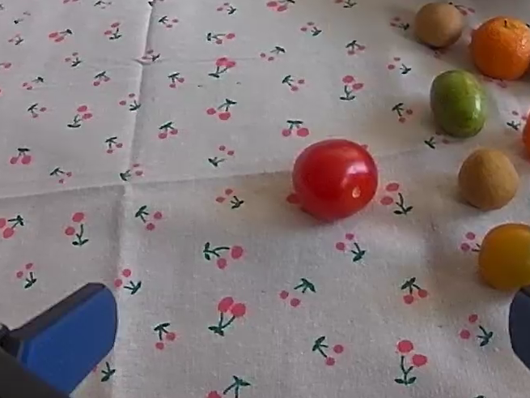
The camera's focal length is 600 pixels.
If a sheet were pulled sideways across the picture so it covered the tomato at (337, 175) before the brown fruit at (489, 178), which side would it come from, right or left?
A) left
B) right
A
If a vertical crop line were drawn between the tomato at (337, 175) and the brown fruit at (489, 178), which side, right or left, should you keep to retain the brown fruit at (489, 178)?
A) right
B) left
A
